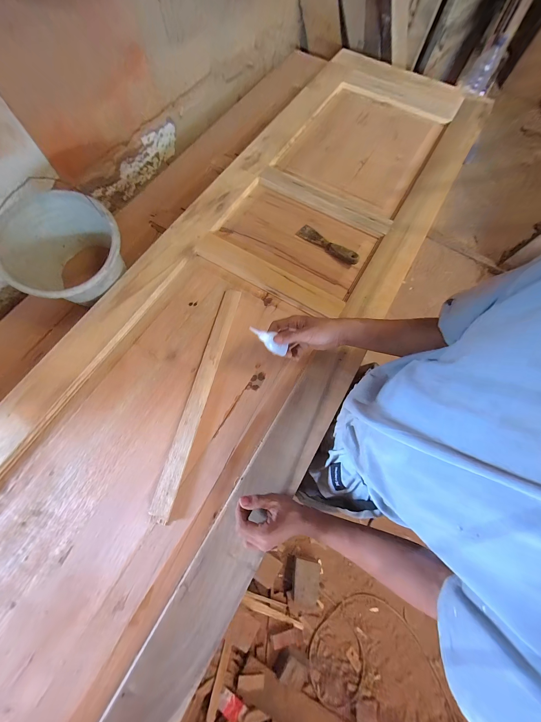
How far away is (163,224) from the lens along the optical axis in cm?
75.2

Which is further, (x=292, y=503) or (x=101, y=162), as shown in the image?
(x=101, y=162)

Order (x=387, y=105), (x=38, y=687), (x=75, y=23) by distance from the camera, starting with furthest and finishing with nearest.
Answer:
1. (x=387, y=105)
2. (x=75, y=23)
3. (x=38, y=687)

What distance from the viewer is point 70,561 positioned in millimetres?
419

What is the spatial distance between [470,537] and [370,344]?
0.292m

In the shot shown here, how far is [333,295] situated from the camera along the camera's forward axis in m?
0.603

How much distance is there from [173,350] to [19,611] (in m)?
0.492

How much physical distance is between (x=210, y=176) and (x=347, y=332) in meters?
0.794

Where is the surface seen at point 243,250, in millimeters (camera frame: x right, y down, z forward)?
(-69, -289, 640)

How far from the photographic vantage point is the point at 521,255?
181.2 cm

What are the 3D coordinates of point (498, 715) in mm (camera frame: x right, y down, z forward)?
(200, 311, 214)

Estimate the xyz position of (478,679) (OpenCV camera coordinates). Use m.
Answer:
(0.197, 0.301, 0.231)

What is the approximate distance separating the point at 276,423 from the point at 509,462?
34.8 centimetres

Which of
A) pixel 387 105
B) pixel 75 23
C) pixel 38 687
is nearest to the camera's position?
pixel 38 687

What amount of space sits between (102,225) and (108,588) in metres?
0.767

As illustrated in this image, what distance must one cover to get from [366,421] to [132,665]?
51.8 cm

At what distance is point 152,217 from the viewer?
76.5cm

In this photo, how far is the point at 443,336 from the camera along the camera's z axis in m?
0.402

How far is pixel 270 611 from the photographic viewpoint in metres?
1.126

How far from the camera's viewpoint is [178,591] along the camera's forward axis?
403 mm

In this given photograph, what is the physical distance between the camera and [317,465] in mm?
508

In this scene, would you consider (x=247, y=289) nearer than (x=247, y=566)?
No

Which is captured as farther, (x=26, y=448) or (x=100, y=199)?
(x=100, y=199)
